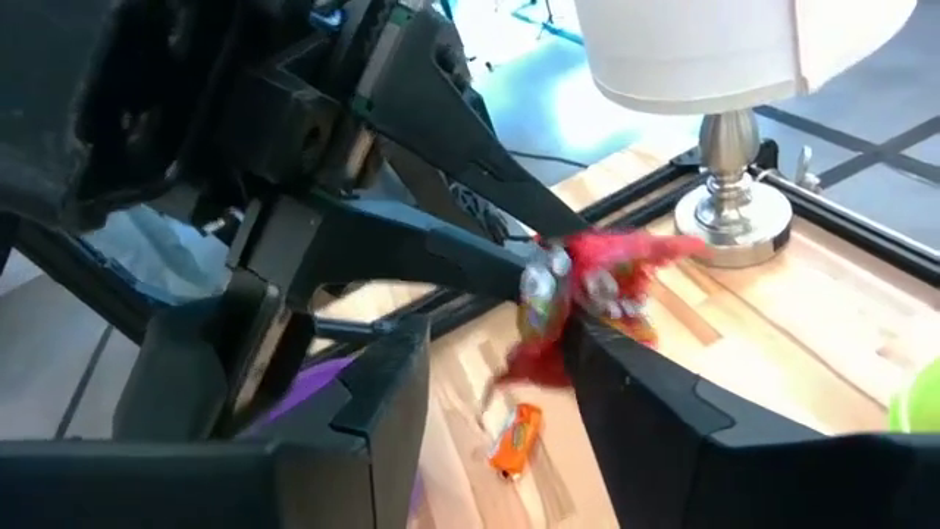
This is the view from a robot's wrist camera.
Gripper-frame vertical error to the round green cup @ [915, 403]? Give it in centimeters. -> 13.9 cm down.
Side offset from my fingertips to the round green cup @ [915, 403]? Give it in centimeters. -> 28.2 cm to the right.
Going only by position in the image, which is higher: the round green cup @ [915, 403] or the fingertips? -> The fingertips.
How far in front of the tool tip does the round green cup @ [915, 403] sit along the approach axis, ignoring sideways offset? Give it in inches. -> 6.4 in.
